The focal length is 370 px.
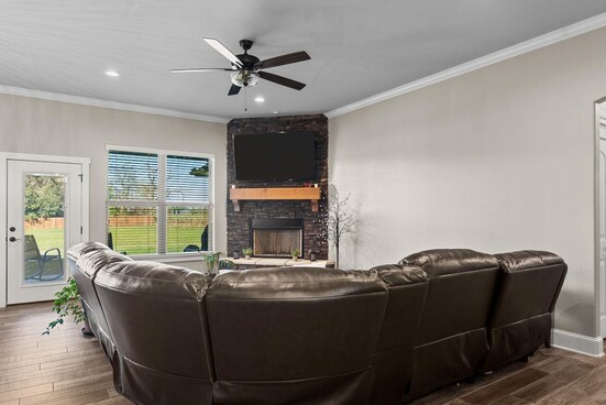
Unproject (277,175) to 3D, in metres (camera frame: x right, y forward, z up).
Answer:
(-0.45, 6.50, 0.47)

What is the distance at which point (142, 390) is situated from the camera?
6.89 ft

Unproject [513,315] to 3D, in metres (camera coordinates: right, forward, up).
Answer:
(1.60, 2.81, -0.86)

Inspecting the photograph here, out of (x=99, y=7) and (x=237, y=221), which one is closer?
(x=99, y=7)

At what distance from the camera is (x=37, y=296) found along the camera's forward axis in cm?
519

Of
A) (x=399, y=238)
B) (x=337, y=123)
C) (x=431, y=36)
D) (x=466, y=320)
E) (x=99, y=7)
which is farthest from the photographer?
(x=337, y=123)

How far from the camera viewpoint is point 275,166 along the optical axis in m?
6.50

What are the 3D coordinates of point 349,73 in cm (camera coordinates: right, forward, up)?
(58, 469, 163)

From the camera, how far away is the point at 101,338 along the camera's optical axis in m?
2.98

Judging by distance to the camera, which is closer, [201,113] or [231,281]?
[231,281]

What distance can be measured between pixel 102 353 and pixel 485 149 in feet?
14.6

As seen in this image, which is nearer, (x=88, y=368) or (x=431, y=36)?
(x=88, y=368)

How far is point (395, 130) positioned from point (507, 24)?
2.05 metres

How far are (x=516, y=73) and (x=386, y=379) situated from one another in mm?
3472

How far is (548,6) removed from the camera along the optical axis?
3.15 m

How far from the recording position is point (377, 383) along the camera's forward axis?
208cm

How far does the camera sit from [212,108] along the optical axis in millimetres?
6090

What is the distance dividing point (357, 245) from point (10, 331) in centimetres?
460

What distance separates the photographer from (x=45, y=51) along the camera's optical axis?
390 cm

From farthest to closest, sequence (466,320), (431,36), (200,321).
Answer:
(431,36) → (466,320) → (200,321)

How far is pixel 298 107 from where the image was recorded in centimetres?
614

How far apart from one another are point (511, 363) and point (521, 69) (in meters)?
2.89

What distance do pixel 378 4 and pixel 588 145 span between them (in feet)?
7.45
